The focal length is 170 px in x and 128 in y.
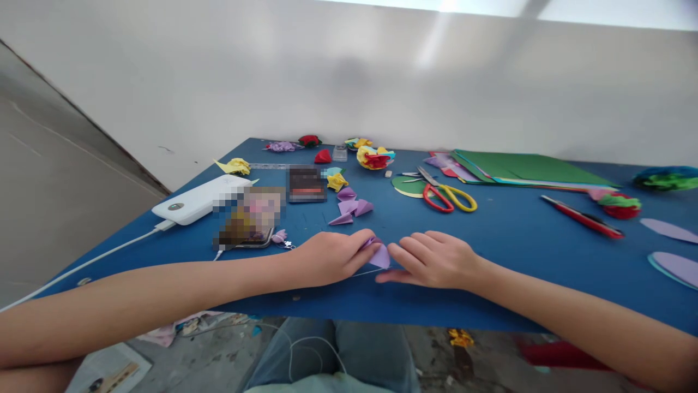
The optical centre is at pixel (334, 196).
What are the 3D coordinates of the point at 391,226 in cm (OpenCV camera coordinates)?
(10.1, 7.1, 30.7)

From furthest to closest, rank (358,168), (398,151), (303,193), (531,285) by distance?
1. (398,151)
2. (358,168)
3. (303,193)
4. (531,285)

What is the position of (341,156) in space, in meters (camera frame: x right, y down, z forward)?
(0.020, -0.160, 0.525)

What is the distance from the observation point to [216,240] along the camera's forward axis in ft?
0.833

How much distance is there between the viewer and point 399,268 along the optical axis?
0.655 ft

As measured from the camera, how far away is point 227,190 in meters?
0.324

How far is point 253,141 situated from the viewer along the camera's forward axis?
590 millimetres

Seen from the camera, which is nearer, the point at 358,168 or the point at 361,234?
the point at 361,234

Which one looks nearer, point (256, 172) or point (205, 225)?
point (205, 225)

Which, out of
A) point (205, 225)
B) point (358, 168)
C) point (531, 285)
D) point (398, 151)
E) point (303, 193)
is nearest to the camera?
point (531, 285)

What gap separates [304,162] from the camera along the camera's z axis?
49.8cm

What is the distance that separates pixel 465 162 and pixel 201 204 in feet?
2.302

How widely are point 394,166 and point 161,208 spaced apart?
51.0 cm

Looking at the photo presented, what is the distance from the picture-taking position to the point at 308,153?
22.13 inches

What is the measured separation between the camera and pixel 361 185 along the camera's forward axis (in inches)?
16.30

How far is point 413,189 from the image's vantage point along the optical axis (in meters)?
0.405

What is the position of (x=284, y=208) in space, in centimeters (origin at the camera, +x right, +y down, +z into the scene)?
(-9.8, 3.2, 33.1)

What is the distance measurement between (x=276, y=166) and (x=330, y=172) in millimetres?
163

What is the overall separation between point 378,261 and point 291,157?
451 millimetres

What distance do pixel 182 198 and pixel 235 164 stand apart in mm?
145

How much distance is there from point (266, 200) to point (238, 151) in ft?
1.060

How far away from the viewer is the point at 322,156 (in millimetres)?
469

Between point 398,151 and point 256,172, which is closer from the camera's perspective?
point 256,172
